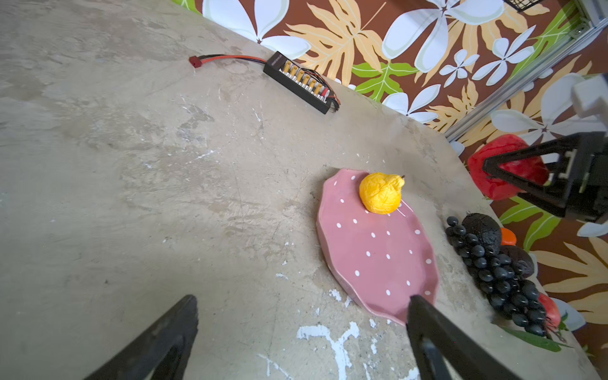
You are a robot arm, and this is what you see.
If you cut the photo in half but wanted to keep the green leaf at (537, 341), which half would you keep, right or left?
right
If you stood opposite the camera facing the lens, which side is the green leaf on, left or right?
left
